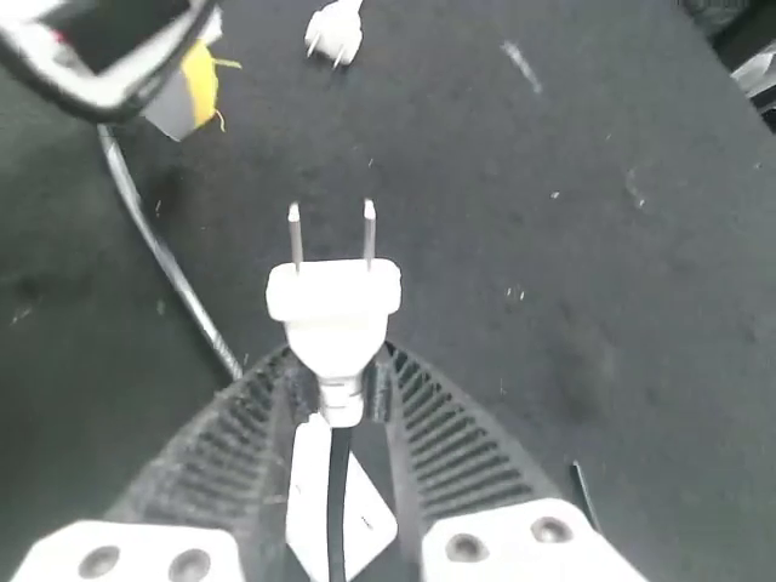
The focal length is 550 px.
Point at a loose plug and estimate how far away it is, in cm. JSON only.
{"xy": [332, 30], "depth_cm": 25.2}
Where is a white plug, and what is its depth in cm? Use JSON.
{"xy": [332, 303], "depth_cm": 10.7}
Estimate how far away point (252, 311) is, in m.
0.206
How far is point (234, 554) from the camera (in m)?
0.072
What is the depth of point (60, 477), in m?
0.169
